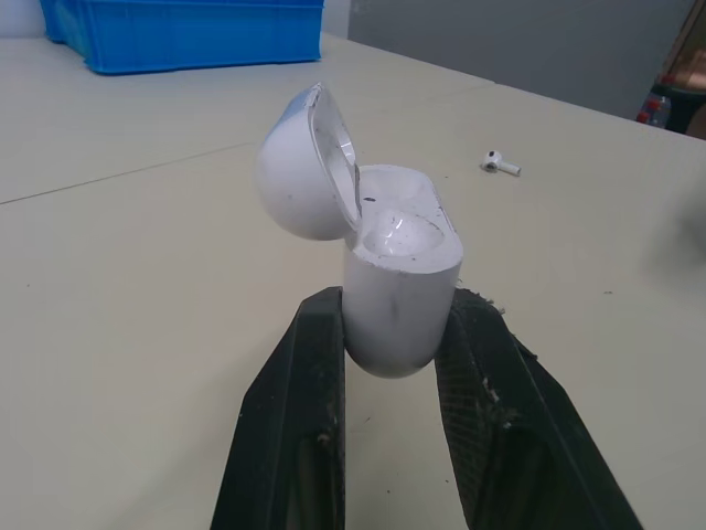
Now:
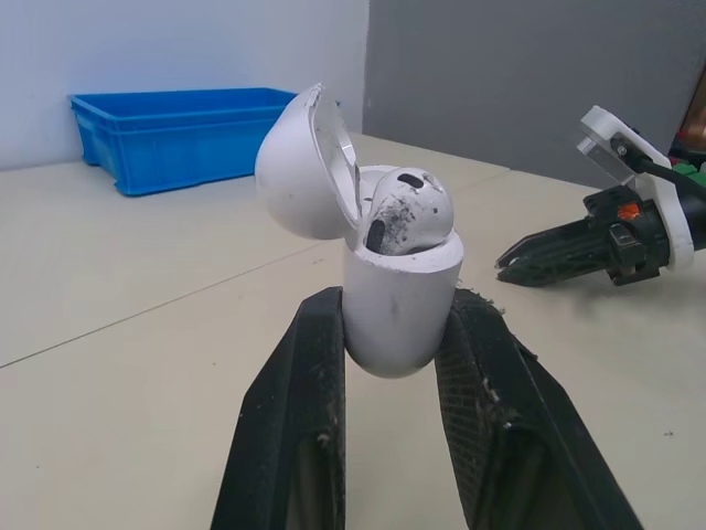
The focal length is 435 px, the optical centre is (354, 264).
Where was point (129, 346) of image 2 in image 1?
[111, 202]
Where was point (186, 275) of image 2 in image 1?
[167, 148]
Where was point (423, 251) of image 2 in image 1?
moved
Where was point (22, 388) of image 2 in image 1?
[5, 230]
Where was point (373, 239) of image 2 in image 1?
moved
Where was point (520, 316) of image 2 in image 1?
[493, 201]
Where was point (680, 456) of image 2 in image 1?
[620, 311]
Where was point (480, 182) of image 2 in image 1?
[465, 92]
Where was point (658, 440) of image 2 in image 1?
[604, 299]
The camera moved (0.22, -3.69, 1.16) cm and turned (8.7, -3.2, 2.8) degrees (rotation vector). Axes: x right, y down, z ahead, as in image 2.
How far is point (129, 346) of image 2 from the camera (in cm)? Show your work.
In image 1: (111, 202)
Lens distortion: small
Without the rotation = (111, 202) rotated by (-8.7, 3.2, -2.8) degrees = (143, 280)
Shift in y = 280 - 346 = -66 px
Pixels from centre = 280 - 264 = 16 px
Depth = (focal length * move down - pixels from centre * move ahead) / shift = (435 * (-3.69) - 16 * 1.16) / (-66) = (-1605.15 - 18.56) / (-66) = -1623.71 / (-66) = 24.6 cm
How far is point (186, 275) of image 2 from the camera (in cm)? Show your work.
In image 1: (167, 148)
Lens distortion: small
Without the rotation = (167, 148) rotated by (-8.7, 3.2, -2.8) degrees = (196, 226)
Shift in y = 226 - 275 = -49 px
Pixels from centre = 226 - 264 = -38 px
Depth = (focal length * move down - pixels from centre * move ahead) / shift = (435 * (-3.69) - (-38) * 1.16) / (-49) = (-1605.15 - (-44.08)) / (-49) = -1561.07 / (-49) = 31.9 cm
